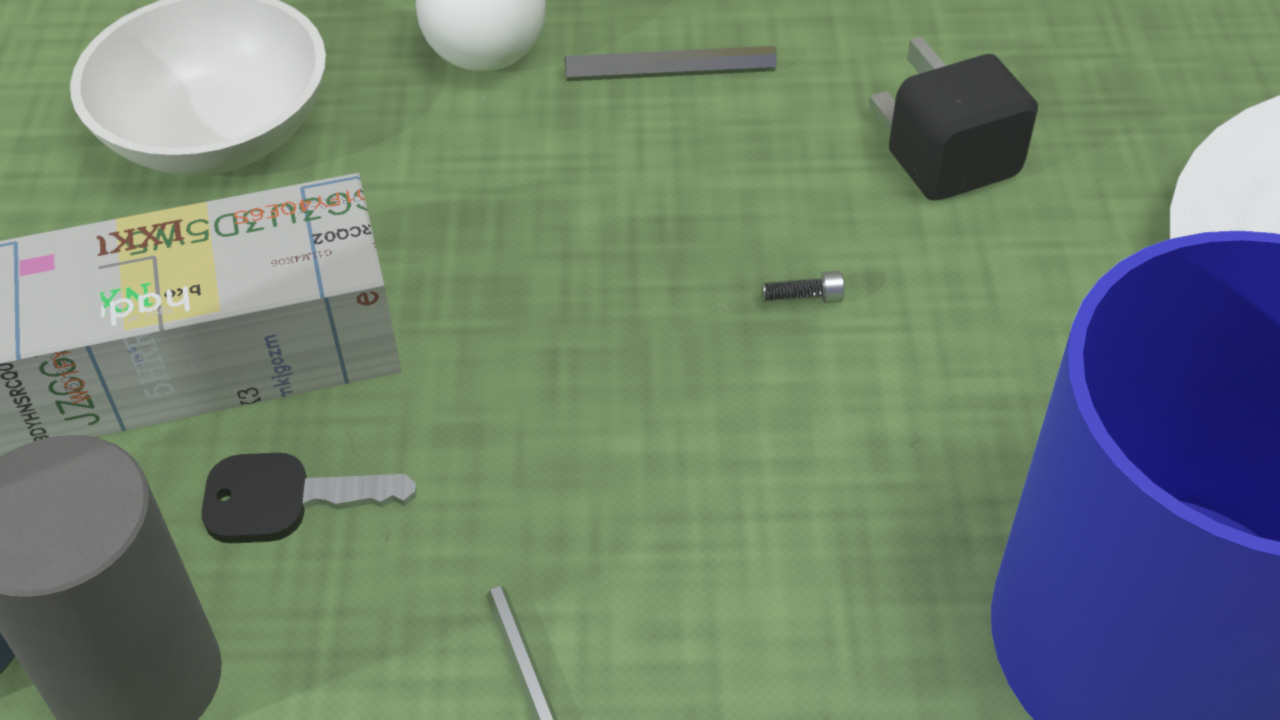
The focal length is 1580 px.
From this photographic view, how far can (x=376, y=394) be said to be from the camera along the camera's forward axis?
445mm

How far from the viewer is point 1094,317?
333 millimetres

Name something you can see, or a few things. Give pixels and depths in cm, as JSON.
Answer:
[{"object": "plug", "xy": [957, 122], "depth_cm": 46.7}, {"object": "key", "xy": [284, 496], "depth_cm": 41.8}]

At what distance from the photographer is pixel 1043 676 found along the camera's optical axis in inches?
14.34

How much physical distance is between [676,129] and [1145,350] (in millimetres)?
196

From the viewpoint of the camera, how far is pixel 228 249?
42.9 centimetres

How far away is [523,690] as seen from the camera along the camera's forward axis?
0.38 metres

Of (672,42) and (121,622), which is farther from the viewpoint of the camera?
(672,42)

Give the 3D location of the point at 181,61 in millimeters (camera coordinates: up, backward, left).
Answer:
(99, -525, 153)

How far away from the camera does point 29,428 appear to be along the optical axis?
0.43 metres

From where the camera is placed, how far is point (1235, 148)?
0.48m

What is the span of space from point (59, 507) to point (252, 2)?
0.785 ft

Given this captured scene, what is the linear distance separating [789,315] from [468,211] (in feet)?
0.35

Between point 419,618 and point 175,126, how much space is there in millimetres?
205

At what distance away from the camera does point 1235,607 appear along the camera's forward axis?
1.000ft

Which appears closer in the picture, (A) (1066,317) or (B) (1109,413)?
(B) (1109,413)

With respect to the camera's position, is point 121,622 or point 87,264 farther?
point 87,264

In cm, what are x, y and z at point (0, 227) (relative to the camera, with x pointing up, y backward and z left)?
(4.1, -48.9, 19.9)
